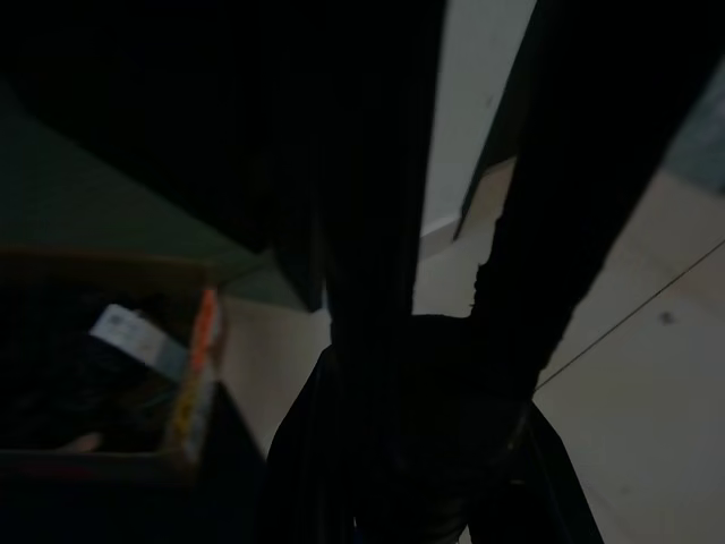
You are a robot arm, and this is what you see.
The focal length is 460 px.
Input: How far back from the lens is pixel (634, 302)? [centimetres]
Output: 92.3 centimetres
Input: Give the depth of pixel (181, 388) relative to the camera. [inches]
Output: 22.6 inches
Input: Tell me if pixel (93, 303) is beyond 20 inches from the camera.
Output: yes
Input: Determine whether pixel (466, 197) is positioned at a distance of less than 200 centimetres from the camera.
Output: yes
